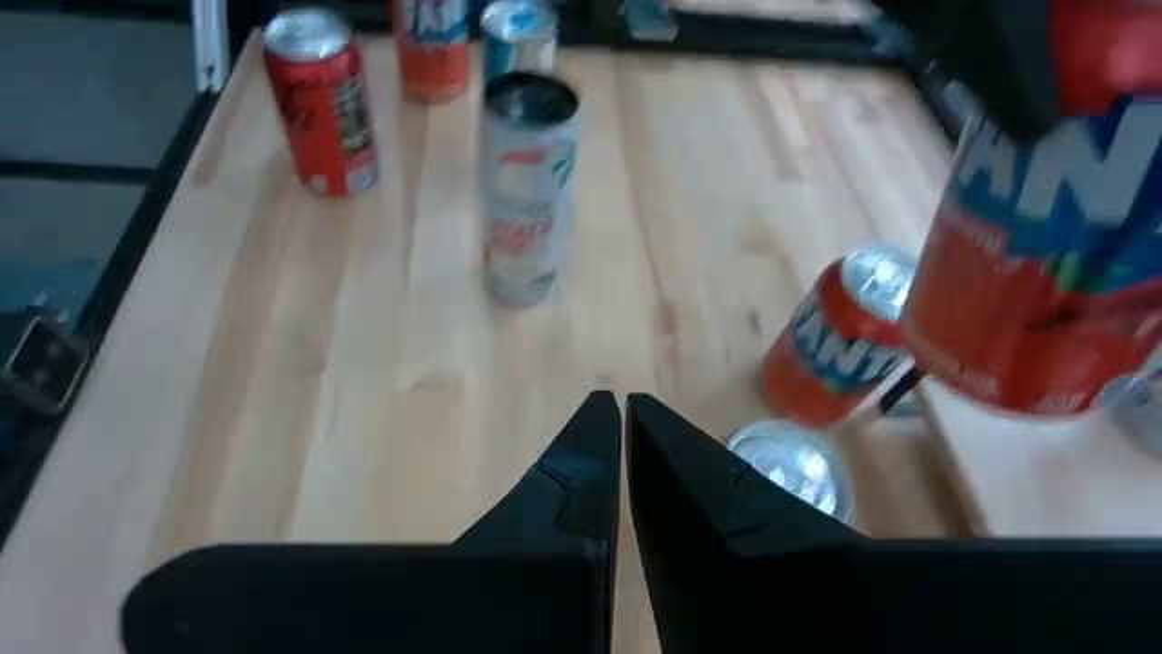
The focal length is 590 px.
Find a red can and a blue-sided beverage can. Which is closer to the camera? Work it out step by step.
Red can: at (422, 29), depth ≈ 50.2 cm
Blue-sided beverage can: at (511, 55), depth ≈ 41.0 cm
Comparison: 41.0 < 50.2
Closer to the camera: blue-sided beverage can
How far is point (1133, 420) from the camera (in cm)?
36.5
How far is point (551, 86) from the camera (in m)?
0.336
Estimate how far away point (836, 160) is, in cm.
58.2
